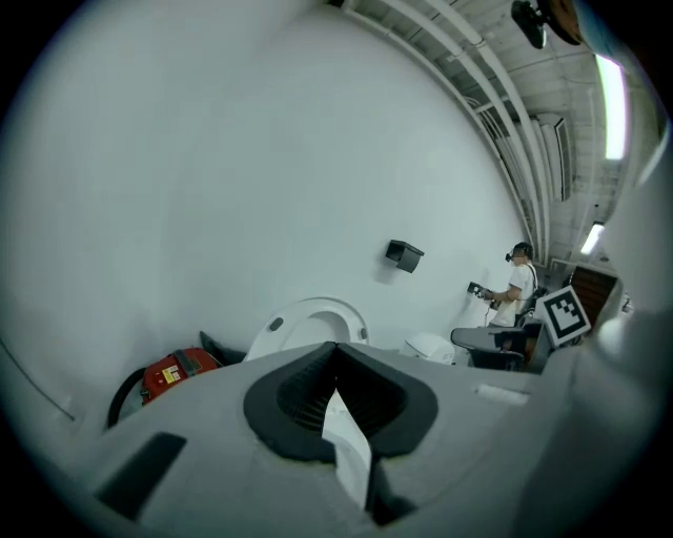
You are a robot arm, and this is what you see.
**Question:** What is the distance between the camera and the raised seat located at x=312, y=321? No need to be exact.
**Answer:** The camera is 0.42 m from the raised seat located at x=312, y=321.

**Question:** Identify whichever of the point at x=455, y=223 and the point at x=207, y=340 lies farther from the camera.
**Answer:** Farther: the point at x=455, y=223

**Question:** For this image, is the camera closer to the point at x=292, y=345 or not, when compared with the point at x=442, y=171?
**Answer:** yep

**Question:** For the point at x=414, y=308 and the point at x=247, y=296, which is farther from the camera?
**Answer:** I'd go with the point at x=414, y=308.

